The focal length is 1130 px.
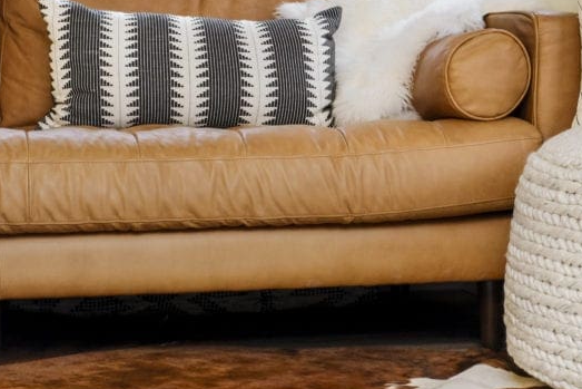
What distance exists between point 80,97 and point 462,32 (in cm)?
95

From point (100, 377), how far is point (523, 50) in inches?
45.8

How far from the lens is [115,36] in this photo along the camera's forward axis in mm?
2818

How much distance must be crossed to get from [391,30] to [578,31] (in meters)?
0.50

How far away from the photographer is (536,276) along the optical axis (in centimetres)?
211

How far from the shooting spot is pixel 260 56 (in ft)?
9.33

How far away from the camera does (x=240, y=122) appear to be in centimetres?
283

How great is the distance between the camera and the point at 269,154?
7.82 feet

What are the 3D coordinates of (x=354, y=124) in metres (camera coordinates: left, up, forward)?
(-0.15, 0.16, 2.58)

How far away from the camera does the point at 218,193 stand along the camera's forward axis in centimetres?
236

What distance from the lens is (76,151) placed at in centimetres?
237

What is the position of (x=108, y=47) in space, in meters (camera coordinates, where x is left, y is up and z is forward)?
(0.45, 0.36, 2.81)

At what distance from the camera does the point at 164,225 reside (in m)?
2.38

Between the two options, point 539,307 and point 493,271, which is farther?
point 493,271

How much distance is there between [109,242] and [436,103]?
79 centimetres

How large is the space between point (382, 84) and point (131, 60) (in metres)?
0.62

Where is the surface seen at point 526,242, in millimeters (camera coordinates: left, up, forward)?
(-457, -93, 2163)

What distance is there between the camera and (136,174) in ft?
7.71

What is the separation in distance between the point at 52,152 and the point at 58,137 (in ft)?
0.22
